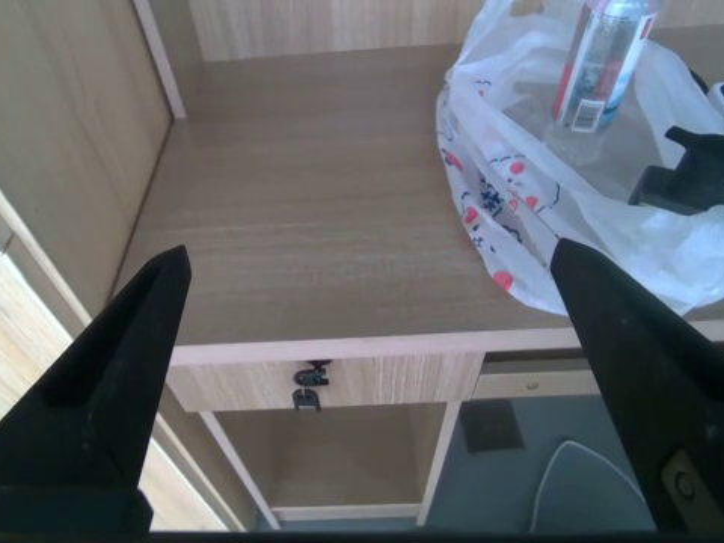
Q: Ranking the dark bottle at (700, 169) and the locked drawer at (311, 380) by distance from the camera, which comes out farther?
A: locked drawer
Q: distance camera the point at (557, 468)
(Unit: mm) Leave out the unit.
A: 974
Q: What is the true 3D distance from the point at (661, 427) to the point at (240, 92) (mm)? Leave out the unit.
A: 585
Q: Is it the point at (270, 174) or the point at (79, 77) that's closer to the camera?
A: point at (79, 77)
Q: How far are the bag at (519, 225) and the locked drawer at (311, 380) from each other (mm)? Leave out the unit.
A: 205
